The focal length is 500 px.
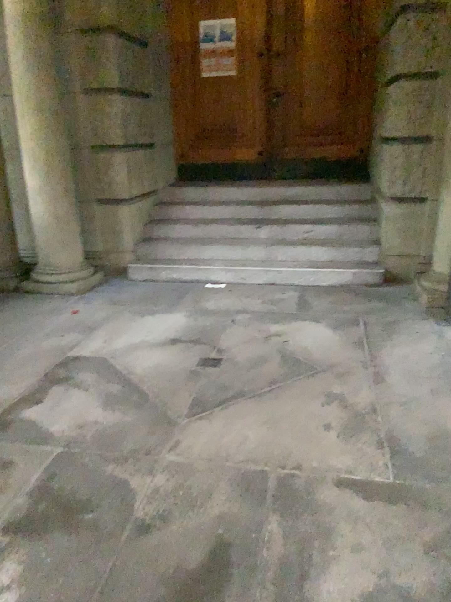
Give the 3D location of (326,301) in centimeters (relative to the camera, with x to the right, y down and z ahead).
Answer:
(87, 6, 425)

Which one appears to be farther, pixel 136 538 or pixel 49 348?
pixel 49 348

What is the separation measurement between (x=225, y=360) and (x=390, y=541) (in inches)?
64.5

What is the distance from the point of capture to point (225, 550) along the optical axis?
68.1 inches

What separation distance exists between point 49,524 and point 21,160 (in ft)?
11.1

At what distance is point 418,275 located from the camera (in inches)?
174

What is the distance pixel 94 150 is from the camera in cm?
484

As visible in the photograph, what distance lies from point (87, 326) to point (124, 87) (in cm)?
242

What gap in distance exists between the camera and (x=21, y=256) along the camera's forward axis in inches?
192

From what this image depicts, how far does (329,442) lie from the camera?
2.33 metres

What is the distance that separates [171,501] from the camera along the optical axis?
6.48ft

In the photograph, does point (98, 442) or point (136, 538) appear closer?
point (136, 538)

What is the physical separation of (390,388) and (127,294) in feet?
8.45

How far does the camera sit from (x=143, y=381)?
296 cm

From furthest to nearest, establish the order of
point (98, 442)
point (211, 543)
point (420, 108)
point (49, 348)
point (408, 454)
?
point (420, 108), point (49, 348), point (98, 442), point (408, 454), point (211, 543)

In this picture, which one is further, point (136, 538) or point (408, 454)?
point (408, 454)

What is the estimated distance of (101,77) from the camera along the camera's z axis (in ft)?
15.2

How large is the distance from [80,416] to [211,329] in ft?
4.44

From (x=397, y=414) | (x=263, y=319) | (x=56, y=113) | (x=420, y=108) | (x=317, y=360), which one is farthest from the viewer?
(x=56, y=113)

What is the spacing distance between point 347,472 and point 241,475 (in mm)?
447

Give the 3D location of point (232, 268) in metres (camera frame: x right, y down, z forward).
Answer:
(0.08, -0.26, 4.90)

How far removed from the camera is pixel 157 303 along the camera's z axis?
430 cm

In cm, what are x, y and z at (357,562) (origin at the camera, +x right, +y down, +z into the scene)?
(44, 89, 167)
